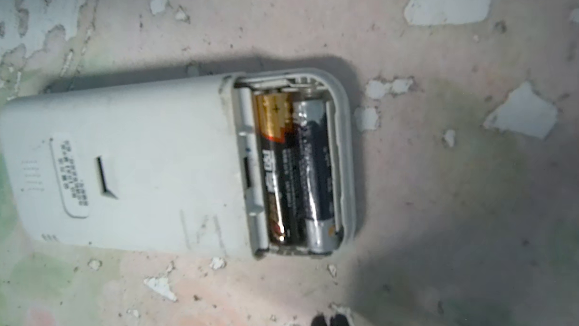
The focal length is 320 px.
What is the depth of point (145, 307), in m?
0.14
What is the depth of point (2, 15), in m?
0.13
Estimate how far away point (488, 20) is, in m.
0.09
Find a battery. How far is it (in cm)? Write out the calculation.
Position in the image: (272, 103)
Opposite edges: (272, 93), (289, 245)
Size in pixels = √((289 − 272)² + (245 − 93)²) = 153 px
True size ≈ 4.3 cm
Depth = focal length × true size ÷ size in pixels = 320 × 4.3 ÷ 153 = 9.0 cm
